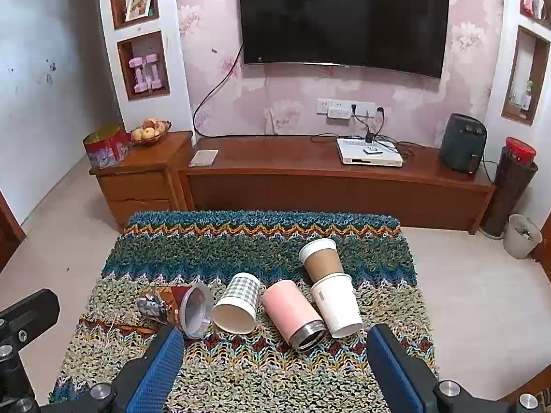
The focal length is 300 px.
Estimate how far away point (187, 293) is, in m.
0.425
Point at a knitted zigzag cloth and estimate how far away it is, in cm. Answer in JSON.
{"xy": [252, 391], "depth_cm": 39.8}
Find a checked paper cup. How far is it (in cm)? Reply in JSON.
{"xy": [238, 302], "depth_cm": 42.9}
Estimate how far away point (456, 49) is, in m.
1.130
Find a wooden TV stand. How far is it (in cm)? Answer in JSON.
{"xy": [330, 178], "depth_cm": 138.9}
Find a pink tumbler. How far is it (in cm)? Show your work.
Location: (292, 313)
Opposite edges: (276, 328), (311, 303)
Size in the image = sqrt((311 - 276)^2 + (328 - 303)^2) = 43 px
Physical size: about 6.3 cm
Depth = focal length * physical size / size in the image = 300 * 6.3 / 43 = 44.0 cm
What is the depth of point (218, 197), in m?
1.542
